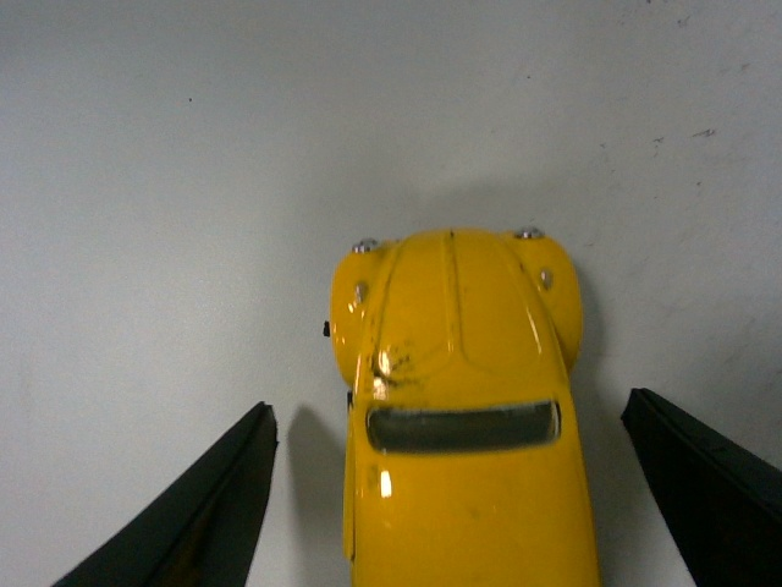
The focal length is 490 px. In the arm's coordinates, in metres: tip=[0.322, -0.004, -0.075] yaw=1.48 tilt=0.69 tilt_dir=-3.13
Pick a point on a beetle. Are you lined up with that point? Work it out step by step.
Beetle: at (458, 405)
Where the gripper would land if lowered straight down: (429, 408)
Error right in the image ≈ 0.005 m
Error up in the image ≈ 0.002 m
Image right, in the arm's axes = (cos(yaw), sin(yaw)) = (cos(1.48), sin(1.48)) = (0.091, 0.996)
Image up, in the arm's axes = (-sin(yaw), cos(yaw)) = (-0.996, 0.091)
Move = error right × image right + error up × image up = 0.005 × (0.091, 0.996) + 0.002 × (-0.996, 0.091) = (-0.002, 0.005) m
Target = tip + move = (0.322, -0.004) + (-0.002, 0.005) = (0.320, 0.001) m
Length of the move = √((-0.002)² + 0.005²) = 0.005 m
Lined up (within 0.02 m)? 0.005 < 0.02, so yes
